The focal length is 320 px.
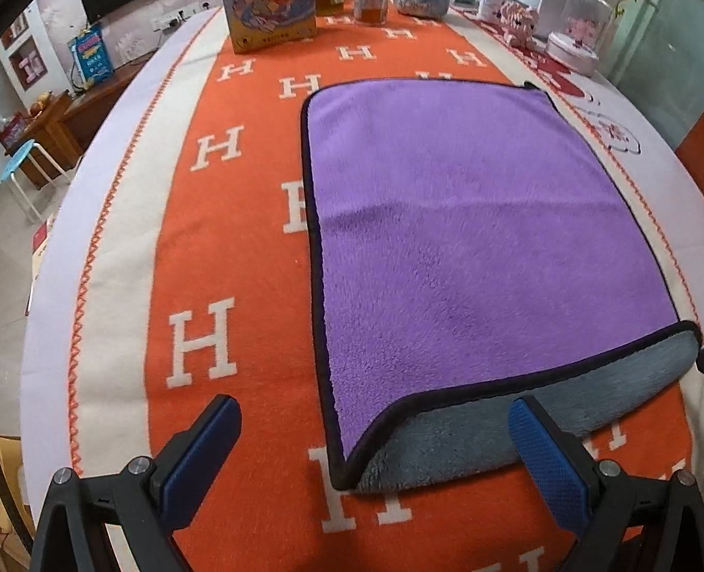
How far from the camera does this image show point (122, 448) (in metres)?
0.140

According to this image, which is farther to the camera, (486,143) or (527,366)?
(486,143)

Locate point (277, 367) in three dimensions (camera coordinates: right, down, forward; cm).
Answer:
(-4.0, 4.3, 16.4)

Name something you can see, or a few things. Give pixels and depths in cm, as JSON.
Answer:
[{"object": "orange blanket-covered table", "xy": [249, 267], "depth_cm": 19.2}]

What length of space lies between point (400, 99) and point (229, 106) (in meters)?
0.173

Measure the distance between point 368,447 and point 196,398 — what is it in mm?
102

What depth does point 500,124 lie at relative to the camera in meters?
0.252

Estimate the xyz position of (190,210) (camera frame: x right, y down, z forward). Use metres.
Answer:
(-0.122, -0.059, 0.216)

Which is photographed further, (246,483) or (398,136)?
(398,136)

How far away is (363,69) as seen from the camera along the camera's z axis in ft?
1.005

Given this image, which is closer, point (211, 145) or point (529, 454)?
point (529, 454)

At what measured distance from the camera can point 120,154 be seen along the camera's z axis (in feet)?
0.860

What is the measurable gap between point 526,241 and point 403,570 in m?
0.215

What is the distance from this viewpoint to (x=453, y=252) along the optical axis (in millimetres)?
188

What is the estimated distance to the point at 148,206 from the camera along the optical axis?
0.221 m

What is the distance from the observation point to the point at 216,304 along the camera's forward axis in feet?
0.595

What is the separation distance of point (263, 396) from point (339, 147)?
183 mm

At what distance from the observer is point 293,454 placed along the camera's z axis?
144 millimetres
